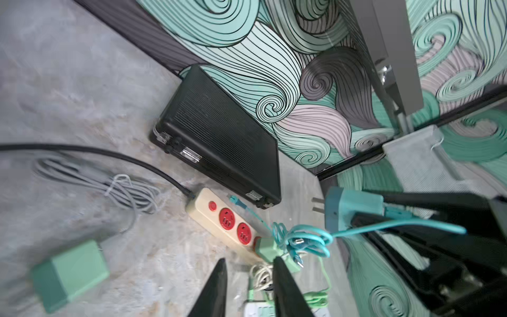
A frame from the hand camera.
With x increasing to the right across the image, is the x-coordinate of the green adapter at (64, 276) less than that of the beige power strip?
yes

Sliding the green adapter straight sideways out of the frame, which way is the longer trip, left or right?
right

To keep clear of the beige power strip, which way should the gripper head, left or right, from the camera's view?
right

